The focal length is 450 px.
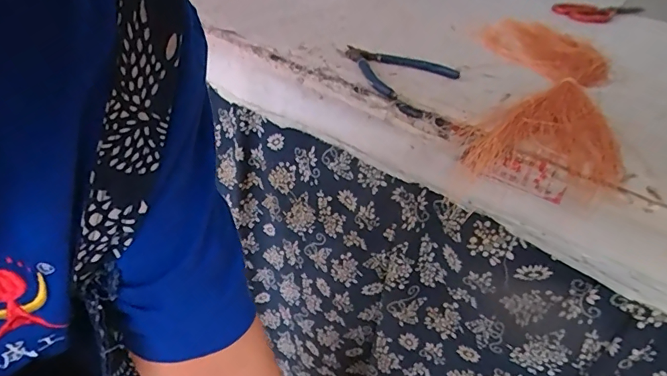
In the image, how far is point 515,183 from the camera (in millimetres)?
441

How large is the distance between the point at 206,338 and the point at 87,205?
0.347 ft

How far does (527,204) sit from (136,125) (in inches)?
14.72

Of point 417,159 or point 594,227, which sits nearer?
point 594,227

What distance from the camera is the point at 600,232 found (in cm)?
40.9

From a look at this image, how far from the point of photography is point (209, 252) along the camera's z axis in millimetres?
253

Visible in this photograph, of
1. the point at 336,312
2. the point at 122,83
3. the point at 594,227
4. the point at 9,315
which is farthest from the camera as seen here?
the point at 336,312

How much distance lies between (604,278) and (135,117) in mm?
428

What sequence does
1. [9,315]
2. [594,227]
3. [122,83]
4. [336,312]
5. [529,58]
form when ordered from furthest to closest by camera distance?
[336,312] > [529,58] > [594,227] > [9,315] > [122,83]

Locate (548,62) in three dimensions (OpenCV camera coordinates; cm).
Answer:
(29.8, -17.4, 62.0)

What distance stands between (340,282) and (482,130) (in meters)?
0.330

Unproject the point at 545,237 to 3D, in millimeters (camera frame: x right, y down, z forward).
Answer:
(213, 49, 448)

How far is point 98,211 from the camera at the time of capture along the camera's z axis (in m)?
0.206

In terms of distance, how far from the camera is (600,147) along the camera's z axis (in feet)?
1.442

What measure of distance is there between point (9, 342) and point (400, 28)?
63.3cm

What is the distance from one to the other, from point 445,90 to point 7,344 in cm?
46.6

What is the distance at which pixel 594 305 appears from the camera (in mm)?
443

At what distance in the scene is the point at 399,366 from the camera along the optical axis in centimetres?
66.5

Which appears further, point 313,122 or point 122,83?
point 313,122

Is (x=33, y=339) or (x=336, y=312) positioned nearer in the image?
(x=33, y=339)

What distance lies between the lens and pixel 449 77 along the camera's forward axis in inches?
22.13

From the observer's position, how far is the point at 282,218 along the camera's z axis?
0.701 m

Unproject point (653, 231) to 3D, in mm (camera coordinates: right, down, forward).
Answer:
(275, 38, 385)
